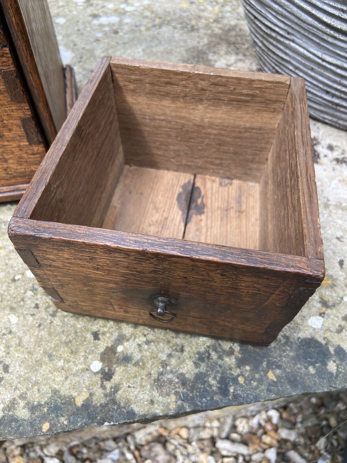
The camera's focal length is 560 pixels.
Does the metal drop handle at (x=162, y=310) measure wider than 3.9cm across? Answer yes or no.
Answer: no
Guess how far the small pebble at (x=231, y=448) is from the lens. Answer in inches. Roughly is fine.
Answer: 17in
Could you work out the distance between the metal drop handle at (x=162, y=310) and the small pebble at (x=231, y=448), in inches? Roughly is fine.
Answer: 6in
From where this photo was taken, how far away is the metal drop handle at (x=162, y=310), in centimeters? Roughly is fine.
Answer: 33cm
